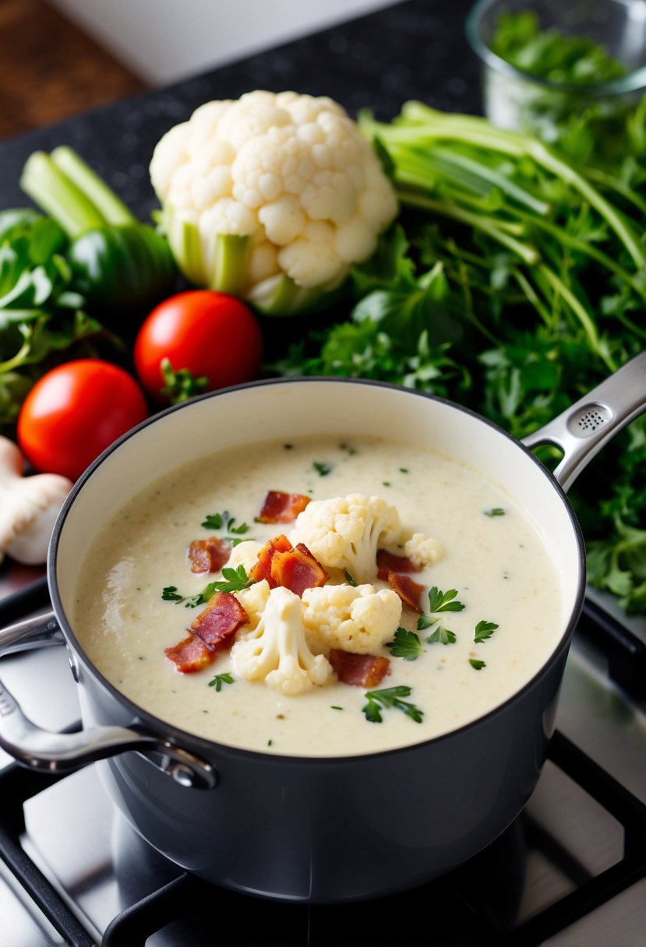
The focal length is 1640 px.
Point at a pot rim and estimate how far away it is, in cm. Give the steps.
Position in the image: (259, 754)
Endpoints: (51, 595), (581, 572)
Apparent size = √((581 − 51)² + (595 − 572)²) = 530 px
Real size ≈ 19.5 cm
Distance from the camera = focal length × real size ÷ apparent size = 1640 × 19.5 ÷ 530 = 60.3 cm
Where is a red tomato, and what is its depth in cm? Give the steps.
Position in the image: (78, 415)
Endpoints: (23, 452), (131, 376)
Apparent size = √((131 − 23)² + (452 − 376)²) = 132 px
Real size ≈ 7.1 cm
Distance from the camera = focal length × real size ÷ apparent size = 1640 × 7.1 ÷ 132 = 88.2 cm
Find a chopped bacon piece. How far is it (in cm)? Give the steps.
Position in the image: (298, 569)
Endpoints: (272, 562), (329, 578)
Apparent size = √((329 − 272)² + (578 − 562)²) = 59 px
Real size ≈ 2.5 cm
Distance from the camera = focal length × real size ÷ apparent size = 1640 × 2.5 ÷ 59 = 69.5 cm
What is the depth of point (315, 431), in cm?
80.8
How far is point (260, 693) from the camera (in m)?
0.660
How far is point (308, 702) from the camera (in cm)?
65.7
